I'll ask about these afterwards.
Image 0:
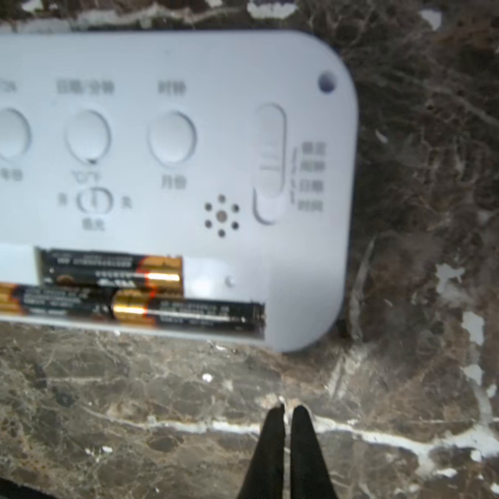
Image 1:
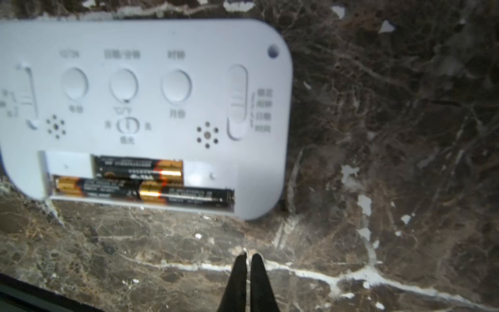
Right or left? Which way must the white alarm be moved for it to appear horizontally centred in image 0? right
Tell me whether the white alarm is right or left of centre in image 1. left
